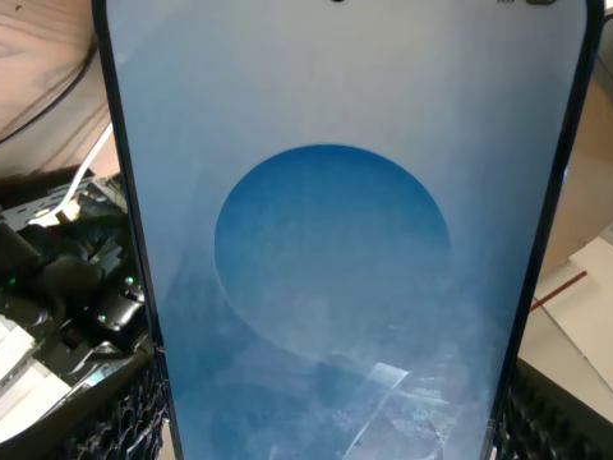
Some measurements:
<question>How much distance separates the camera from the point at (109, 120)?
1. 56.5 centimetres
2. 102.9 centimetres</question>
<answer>1. 56.5 centimetres</answer>
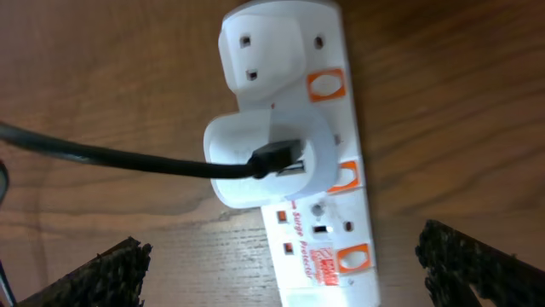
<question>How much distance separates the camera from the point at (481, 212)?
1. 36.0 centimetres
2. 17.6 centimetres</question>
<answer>2. 17.6 centimetres</answer>
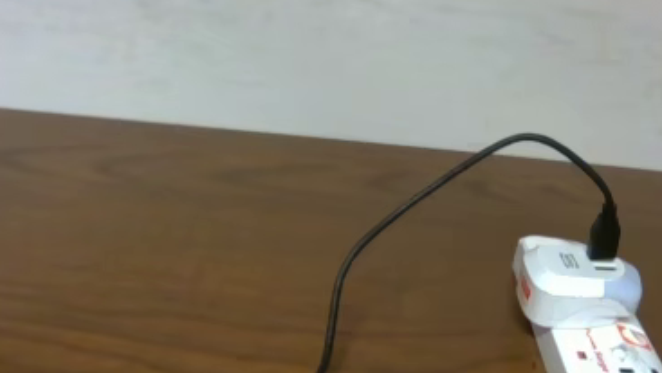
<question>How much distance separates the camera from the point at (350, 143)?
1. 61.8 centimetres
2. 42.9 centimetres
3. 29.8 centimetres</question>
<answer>1. 61.8 centimetres</answer>
